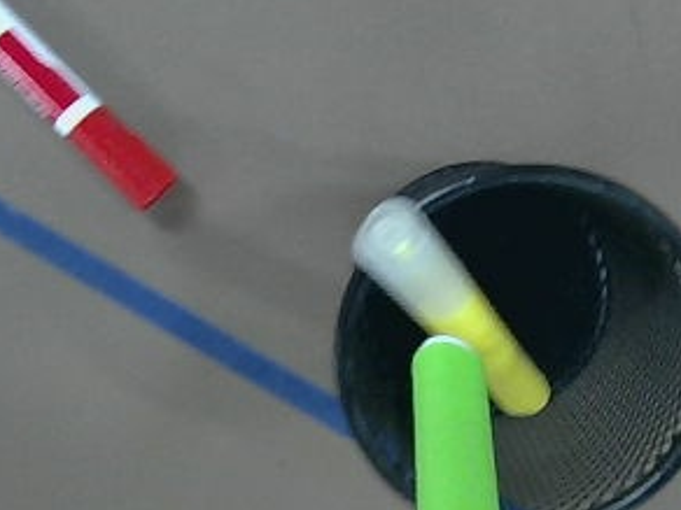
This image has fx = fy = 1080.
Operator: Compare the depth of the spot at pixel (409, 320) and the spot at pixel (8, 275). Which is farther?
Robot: In this photo, of the spot at pixel (409, 320) and the spot at pixel (8, 275), the more distant one is the spot at pixel (8, 275).
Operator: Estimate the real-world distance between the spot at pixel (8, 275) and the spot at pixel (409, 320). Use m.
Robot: The spot at pixel (409, 320) lies at a distance from the spot at pixel (8, 275) of about 0.143 m.
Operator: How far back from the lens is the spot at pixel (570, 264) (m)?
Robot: The estimated depth of the spot at pixel (570, 264) from the camera is 0.337 m.
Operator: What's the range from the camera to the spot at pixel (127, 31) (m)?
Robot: The spot at pixel (127, 31) appears at a camera distance of 0.349 m.
